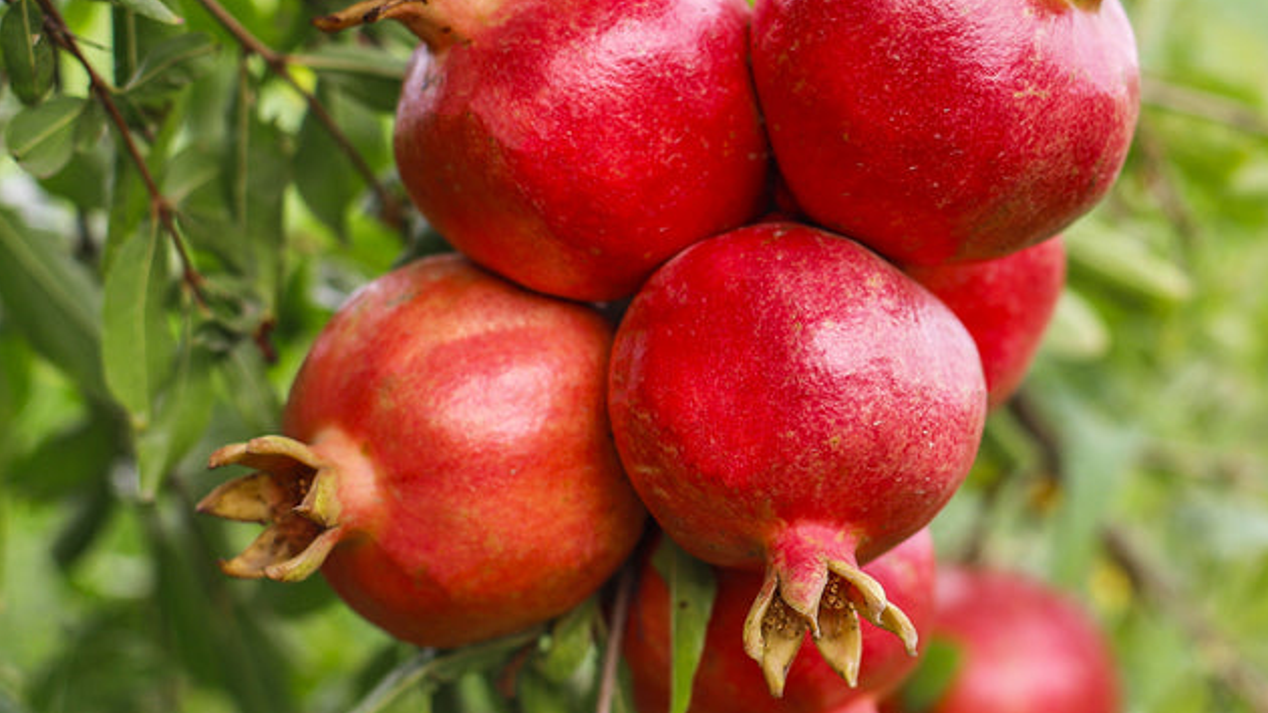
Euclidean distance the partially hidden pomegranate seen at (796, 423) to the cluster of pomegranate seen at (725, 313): 30 millimetres.
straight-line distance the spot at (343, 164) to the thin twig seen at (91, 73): 101 millimetres.
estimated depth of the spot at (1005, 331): 547 millimetres.
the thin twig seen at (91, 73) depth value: 523 millimetres.
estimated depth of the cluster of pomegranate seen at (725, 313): 482 millimetres.
